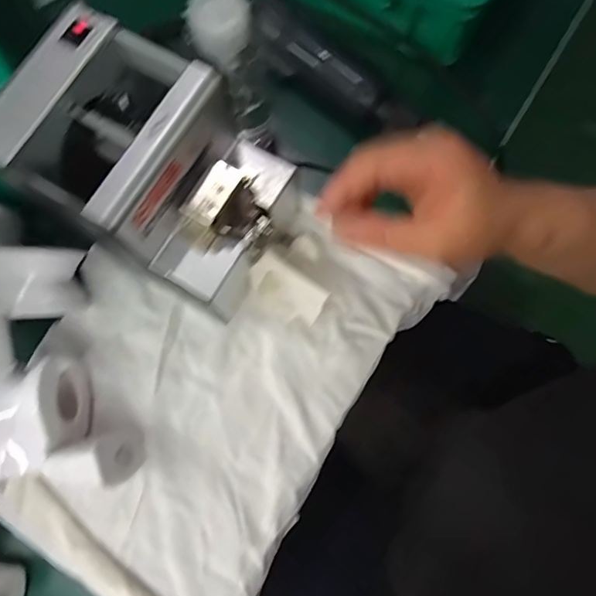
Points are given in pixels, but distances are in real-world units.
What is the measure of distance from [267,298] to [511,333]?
1.272ft

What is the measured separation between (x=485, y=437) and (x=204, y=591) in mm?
270

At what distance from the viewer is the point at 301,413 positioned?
1.246 ft

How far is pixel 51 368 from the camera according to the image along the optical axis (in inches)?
13.20

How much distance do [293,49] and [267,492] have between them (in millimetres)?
400

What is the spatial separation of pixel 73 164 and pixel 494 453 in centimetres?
41.4

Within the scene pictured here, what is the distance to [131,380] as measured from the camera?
38.6cm

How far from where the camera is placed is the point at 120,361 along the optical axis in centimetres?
38.9

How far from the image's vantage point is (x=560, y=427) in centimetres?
38.3

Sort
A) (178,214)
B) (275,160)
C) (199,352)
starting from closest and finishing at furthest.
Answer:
1. (178,214)
2. (275,160)
3. (199,352)

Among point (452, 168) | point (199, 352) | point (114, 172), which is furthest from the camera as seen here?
point (199, 352)

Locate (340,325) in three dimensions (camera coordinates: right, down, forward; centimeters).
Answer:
(3.7, 2.4, 39.4)

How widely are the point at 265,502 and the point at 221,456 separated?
5.2 cm

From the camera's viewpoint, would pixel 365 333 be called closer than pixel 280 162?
No

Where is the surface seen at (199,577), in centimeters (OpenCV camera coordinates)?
(-7.8, 22.2, 34.7)

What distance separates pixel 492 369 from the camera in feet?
2.09

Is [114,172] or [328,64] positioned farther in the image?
[328,64]

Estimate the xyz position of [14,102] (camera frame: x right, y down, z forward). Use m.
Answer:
(-0.186, -0.128, 0.299)

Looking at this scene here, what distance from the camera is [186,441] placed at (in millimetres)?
375

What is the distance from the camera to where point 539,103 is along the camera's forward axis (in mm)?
1042

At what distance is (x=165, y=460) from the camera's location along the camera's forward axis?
1.215 feet

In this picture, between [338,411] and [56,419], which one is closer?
[56,419]

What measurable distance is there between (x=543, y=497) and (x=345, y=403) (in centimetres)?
18.4
